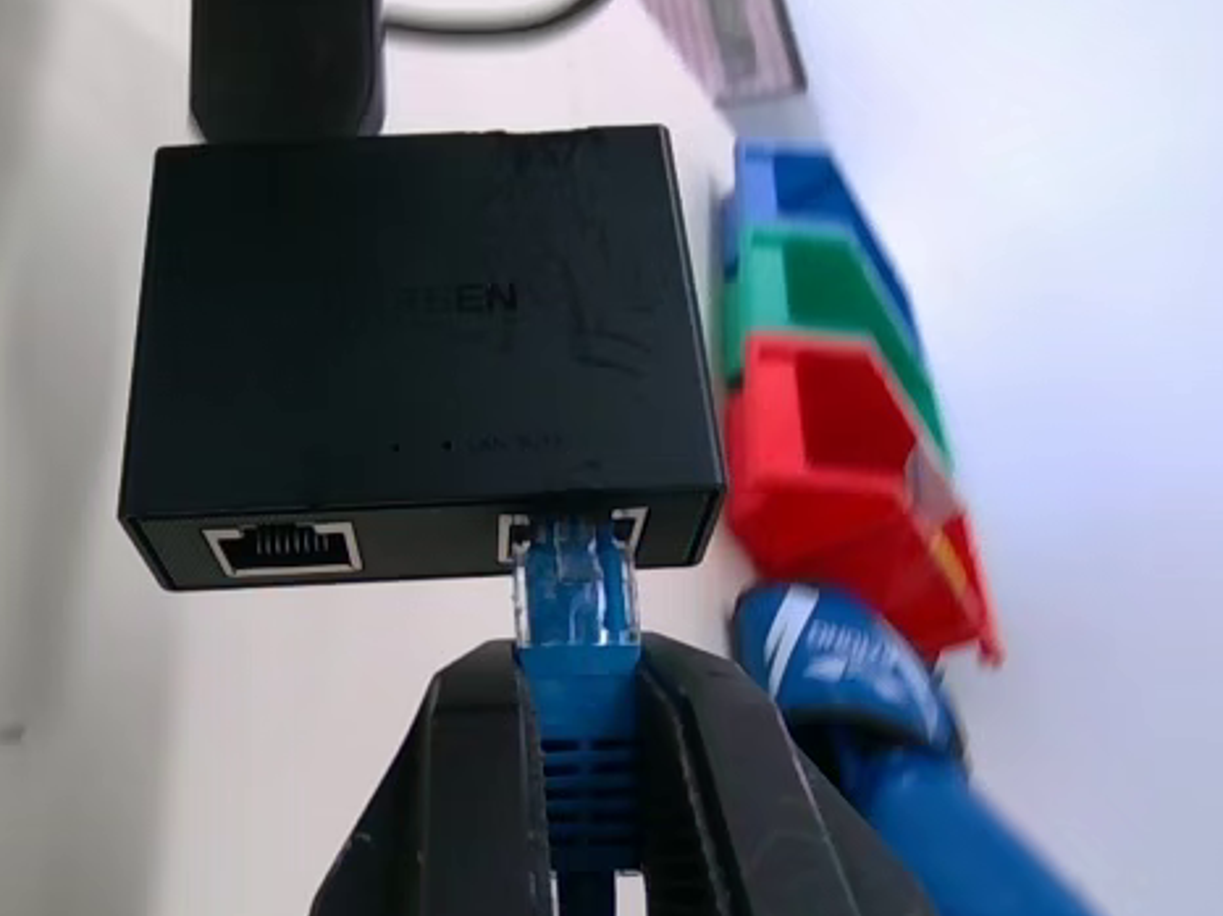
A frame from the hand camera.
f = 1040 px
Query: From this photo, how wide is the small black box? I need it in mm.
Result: 59 mm
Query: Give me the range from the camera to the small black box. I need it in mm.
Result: 109 mm
